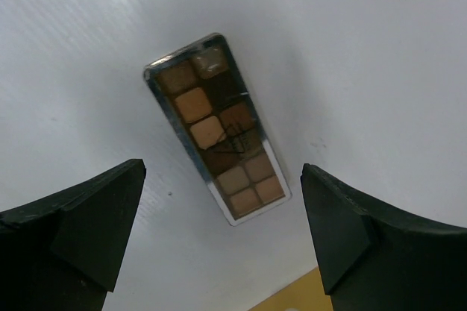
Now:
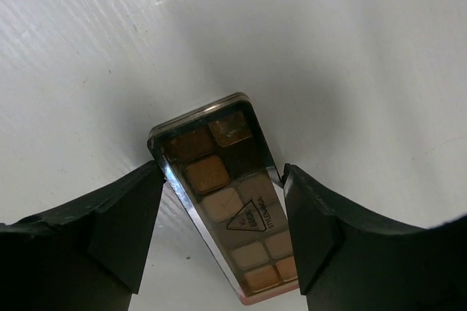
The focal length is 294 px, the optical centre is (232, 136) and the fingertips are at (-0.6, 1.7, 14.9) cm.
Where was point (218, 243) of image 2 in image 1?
[206, 170]
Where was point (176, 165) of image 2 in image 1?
[167, 97]
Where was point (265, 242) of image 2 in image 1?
[245, 166]
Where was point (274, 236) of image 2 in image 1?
[253, 159]
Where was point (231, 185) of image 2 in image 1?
[213, 113]
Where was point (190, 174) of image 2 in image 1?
[179, 104]
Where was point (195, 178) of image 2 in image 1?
[183, 108]
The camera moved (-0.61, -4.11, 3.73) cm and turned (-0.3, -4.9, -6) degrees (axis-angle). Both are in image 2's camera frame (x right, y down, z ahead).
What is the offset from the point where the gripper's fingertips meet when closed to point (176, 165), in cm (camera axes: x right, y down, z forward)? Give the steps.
Same point in image 1: (167, 97)
Lens distortion: small
Without the rotation = (167, 97) rotated by (0.3, 4.9, 6) degrees = (197, 91)
Shift in y = 91 − 165 = -74 px
Pixels from centre = 91 − 136 = -45 px
Depth = (focal length × move down − pixels from centre × move ahead) / shift = (294 × (-4.11) − (-45) × 3.73) / (-74) = (-1208.34 − (-167.85)) / (-74) = -1040.49 / (-74) = 14.1 cm
Right of the camera = (x − centre x) × depth / focal length = (176 − 232) × 14.1 / 294 = -2.7 cm
Down from the camera = (y − centre y) × depth / focal length = (165 − 136) × 14.1 / 294 = 1.4 cm
Offset = (right, down, depth) − fingertips = (-2.7, 1.4, 14.1) − (-0.6, 1.7, 14.9) = (-2.1, -0.3, -0.8) cm
Would closing now pinch that exact spot? maybe
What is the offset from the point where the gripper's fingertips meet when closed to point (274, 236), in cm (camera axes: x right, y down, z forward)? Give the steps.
Same point in image 1: (253, 159)
Lens distortion: small
Without the rotation = (253, 159) rotated by (0.3, 4.9, 6) degrees = (276, 161)
Shift in y = 161 − 236 = -75 px
Pixels from centre = 161 − 136 = 25 px
Depth = (focal length × move down − pixels from centre × move ahead) / shift = (294 × (-4.11) − 25 × 3.73) / (-75) = (-1208.34 − 93.25) / (-75) = -1301.59 / (-75) = 17.4 cm
Right of the camera = (x − centre x) × depth / focal length = (274 − 232) × 17.4 / 294 = 2.5 cm
Down from the camera = (y − centre y) × depth / focal length = (236 − 136) × 17.4 / 294 = 5.9 cm
Offset = (right, down, depth) − fingertips = (2.5, 5.9, 17.4) − (-0.6, 1.7, 14.9) = (3.1, 4.2, 2.5) cm
Would closing now pinch that exact spot? no
